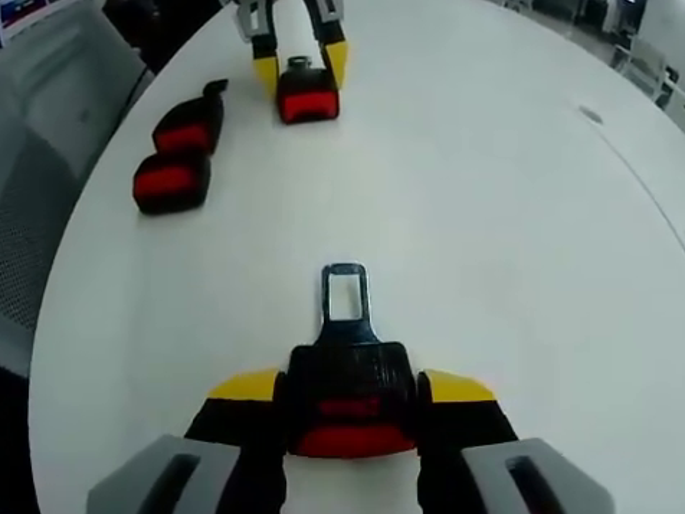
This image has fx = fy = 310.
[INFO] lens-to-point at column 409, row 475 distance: 10.7 cm
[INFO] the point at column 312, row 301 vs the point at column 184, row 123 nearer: The point at column 312, row 301
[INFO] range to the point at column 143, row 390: 12.3 cm
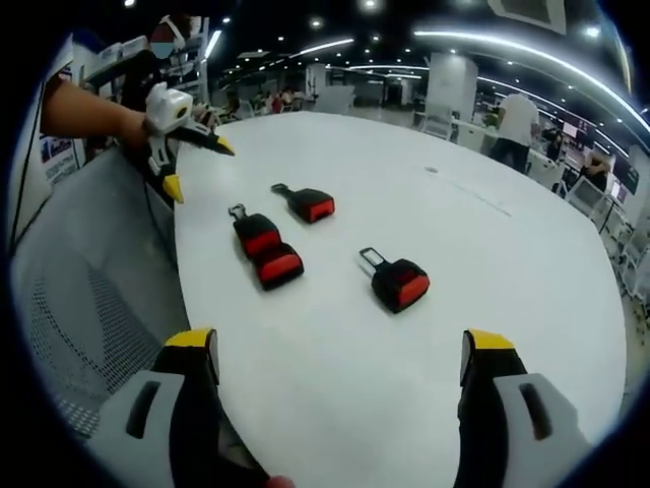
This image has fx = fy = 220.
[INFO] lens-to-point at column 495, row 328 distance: 18.9 cm
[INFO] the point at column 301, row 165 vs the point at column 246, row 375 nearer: The point at column 246, row 375
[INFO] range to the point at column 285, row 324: 20.3 cm
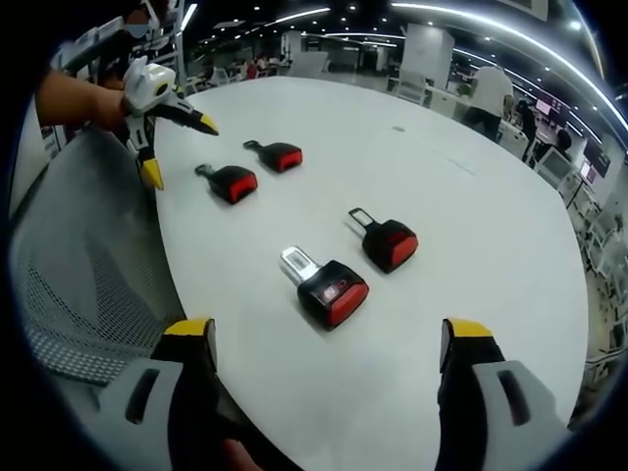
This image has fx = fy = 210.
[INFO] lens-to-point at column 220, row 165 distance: 35.6 cm
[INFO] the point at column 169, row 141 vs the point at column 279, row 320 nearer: The point at column 279, row 320
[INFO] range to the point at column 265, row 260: 22.3 cm
